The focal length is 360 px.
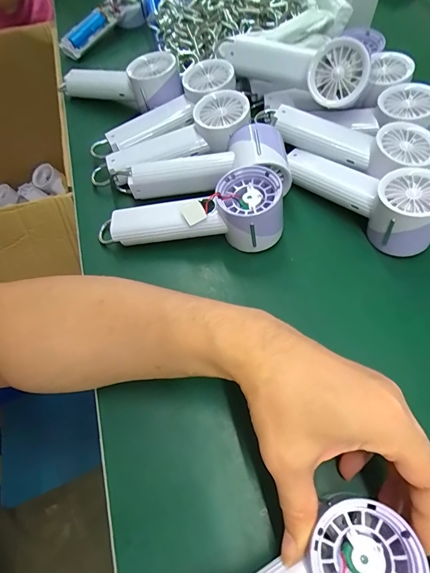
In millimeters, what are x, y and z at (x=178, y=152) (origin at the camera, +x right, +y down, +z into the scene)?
(-42, -152, 408)

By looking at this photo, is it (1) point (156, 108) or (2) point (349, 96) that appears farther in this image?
(1) point (156, 108)

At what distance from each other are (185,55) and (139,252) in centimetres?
30.2

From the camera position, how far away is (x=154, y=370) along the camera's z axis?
26.7 cm

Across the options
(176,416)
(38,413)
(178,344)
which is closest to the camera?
(178,344)

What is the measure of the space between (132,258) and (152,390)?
0.14 meters

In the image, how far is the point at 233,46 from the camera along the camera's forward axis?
0.42 m

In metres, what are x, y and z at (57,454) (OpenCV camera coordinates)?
(-0.452, 0.484, 1.030)

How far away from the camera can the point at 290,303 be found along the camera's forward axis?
0.37 m

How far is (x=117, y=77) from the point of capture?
47.5 centimetres

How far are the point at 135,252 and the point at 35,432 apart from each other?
0.90 metres

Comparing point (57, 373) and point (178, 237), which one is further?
point (178, 237)

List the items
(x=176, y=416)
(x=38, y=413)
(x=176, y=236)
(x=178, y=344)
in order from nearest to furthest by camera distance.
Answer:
(x=178, y=344) < (x=176, y=416) < (x=176, y=236) < (x=38, y=413)

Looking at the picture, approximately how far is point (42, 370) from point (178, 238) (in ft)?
0.58

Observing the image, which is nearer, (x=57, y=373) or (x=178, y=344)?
(x=178, y=344)

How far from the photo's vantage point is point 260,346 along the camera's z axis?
0.23 m

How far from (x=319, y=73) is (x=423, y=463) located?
37.9cm

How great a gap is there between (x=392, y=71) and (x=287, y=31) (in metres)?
0.14

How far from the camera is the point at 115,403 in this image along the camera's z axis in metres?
0.30

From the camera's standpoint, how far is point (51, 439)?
103.1 cm

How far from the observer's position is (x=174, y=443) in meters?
0.29

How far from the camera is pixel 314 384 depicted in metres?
0.21

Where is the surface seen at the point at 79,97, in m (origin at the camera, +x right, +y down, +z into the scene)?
(-0.193, -0.269, 0.510)
